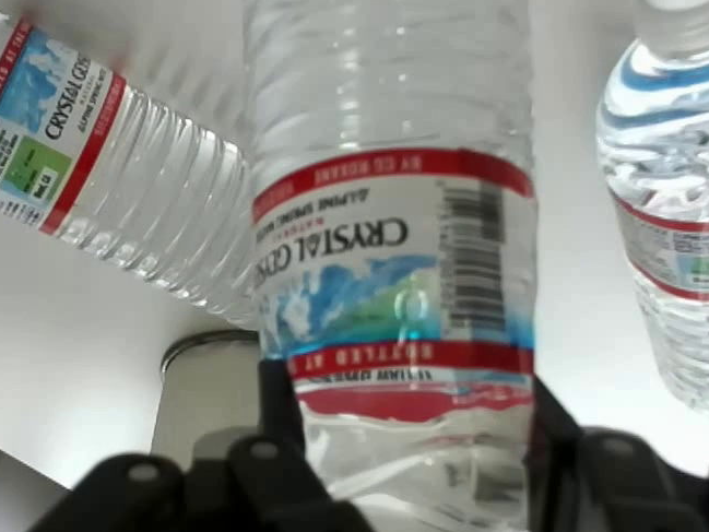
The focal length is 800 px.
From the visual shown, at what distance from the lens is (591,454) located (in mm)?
128

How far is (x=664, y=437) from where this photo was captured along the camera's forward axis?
0.512m

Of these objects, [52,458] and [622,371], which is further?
[52,458]

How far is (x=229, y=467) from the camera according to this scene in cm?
11.9

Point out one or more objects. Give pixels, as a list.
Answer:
- water bottle [390, 247]

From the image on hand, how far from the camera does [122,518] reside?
101mm

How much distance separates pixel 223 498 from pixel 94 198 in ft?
0.591

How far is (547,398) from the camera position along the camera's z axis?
0.150 meters

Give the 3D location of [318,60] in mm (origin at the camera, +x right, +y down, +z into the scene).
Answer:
(-8, -44, 174)

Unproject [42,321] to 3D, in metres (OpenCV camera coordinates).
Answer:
(-0.186, 0.033, 0.457)

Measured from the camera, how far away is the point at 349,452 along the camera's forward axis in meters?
0.156

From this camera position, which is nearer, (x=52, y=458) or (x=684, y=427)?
(x=684, y=427)

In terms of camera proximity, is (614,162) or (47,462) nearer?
(614,162)

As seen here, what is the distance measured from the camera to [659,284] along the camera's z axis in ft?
0.902

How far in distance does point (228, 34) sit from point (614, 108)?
0.423 ft

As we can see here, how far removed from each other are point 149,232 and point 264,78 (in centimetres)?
11.9

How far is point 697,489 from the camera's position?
12.9 cm
